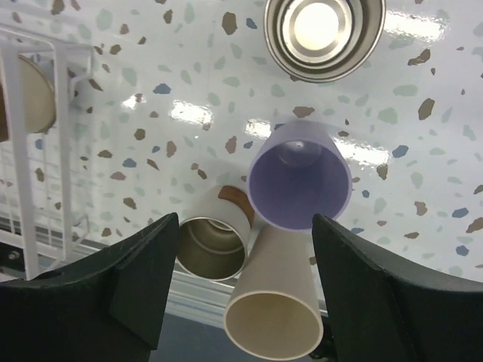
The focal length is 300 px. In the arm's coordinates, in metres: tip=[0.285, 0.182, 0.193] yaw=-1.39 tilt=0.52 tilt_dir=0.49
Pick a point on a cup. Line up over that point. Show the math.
Cup: pixel (272, 320)
Spot straight below the gripper: (266, 162)
Gap right in the image ≈ 0.009 m
Gap up in the image ≈ -0.171 m
Image right, in the arm's axes = (cos(yaw), sin(yaw)) = (cos(-1.39), sin(-1.39)) = (0.180, -0.984)
Image up, in the arm's axes = (-sin(yaw), cos(yaw)) = (0.984, 0.180)
Move = gap right · image right + gap up · image up = 0.009 · (0.180, -0.984) + (-0.171) · (0.984, 0.180) = (-0.167, -0.040) m
Goal = tip + move = (0.285, 0.182) + (-0.167, -0.040) = (0.118, 0.142) m
Length of the move = √((-0.167)² + (-0.040)²) = 0.172 m
Already lined up (within 0.02 m)? 0.172 ≥ 0.02, so no
